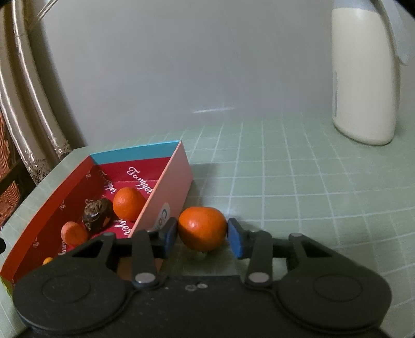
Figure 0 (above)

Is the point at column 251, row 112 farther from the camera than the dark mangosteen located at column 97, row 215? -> Yes.
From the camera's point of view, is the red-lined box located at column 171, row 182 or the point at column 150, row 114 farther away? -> The point at column 150, row 114, by depth.
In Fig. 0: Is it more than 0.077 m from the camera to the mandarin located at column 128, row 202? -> Yes.
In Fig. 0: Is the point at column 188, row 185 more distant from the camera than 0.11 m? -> Yes.
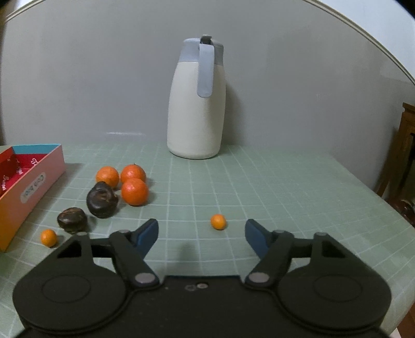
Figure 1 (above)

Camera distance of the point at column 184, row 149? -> Estimated at 0.414 m.
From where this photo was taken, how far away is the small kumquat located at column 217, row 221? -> Maybe 0.235 m.
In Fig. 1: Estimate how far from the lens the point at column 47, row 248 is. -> Estimated at 0.165 m.
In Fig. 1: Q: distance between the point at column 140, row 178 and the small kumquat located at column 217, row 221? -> I get 0.136 m.
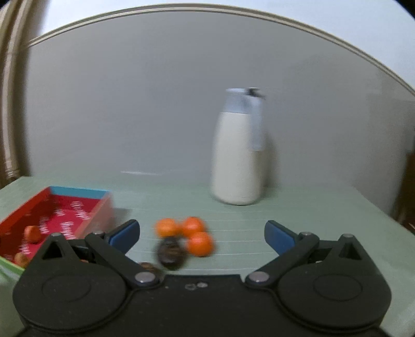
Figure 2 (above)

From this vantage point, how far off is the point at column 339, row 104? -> Close to 0.482 m.
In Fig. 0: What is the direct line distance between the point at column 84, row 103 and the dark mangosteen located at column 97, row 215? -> Looks like 0.464 m.
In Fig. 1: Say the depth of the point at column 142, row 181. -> Maybe 0.265 m.
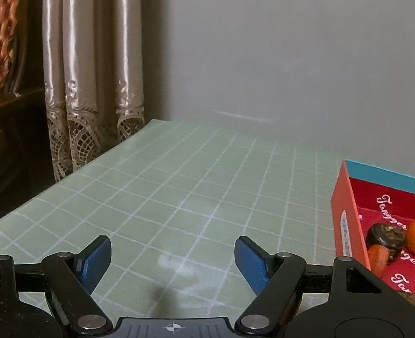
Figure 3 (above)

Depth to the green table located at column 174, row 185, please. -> Its depth is about 0.331 m.
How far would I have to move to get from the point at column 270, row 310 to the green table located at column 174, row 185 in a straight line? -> 0.271 m
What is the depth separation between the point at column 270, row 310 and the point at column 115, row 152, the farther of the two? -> 0.335 m more distance.
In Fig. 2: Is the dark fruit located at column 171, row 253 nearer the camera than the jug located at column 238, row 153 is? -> Yes.
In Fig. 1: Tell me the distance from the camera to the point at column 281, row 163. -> Depth: 0.465 m.
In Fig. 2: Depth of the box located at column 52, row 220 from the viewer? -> I'd say 0.305 m.
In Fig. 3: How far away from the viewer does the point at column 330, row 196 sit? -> The camera is 0.338 m from the point at column 330, row 196.
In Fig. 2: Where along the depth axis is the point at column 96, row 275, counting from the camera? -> About 0.052 m from the camera.
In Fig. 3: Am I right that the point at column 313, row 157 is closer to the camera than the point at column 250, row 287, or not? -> No.
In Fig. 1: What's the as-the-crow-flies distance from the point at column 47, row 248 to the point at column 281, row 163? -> It comes to 0.506 m.
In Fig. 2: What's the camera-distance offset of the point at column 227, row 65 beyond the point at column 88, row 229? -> About 0.214 m further away.
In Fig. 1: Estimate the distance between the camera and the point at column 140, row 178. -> Depth: 0.288 m.
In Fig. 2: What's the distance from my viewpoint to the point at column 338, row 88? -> Estimated at 0.464 m.
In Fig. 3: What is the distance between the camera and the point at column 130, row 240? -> 0.236 m, roughly.
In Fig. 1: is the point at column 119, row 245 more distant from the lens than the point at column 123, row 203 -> No.
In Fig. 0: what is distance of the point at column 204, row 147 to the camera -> Maybe 0.313 m.
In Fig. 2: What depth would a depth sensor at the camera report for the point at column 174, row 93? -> 0.484 m or so.
